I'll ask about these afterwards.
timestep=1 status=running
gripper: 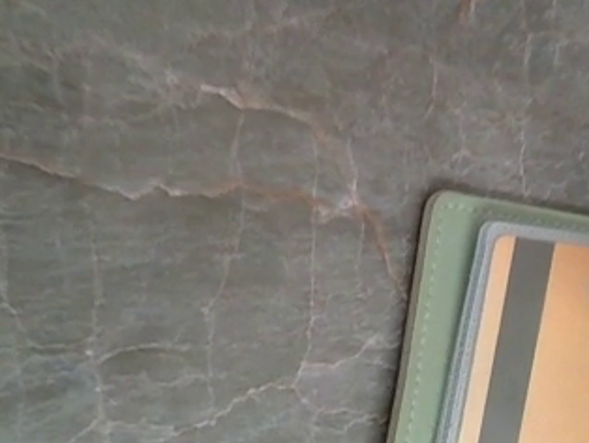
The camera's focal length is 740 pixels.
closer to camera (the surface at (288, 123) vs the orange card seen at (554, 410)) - the surface at (288, 123)
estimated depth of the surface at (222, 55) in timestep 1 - 6.0 in
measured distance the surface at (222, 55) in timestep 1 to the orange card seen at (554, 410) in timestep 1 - 4.8 in
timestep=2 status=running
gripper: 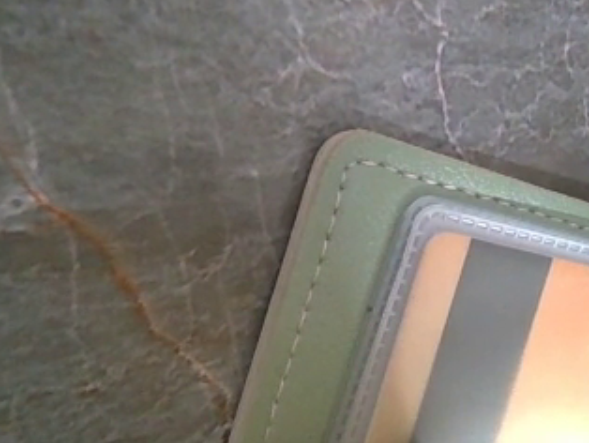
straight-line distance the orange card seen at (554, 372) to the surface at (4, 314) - 2.8 in
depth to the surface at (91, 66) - 3.0 in
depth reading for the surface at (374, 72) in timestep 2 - 3.4 in
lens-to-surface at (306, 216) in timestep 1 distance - 6.4 in
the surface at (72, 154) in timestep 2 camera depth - 3.0 in
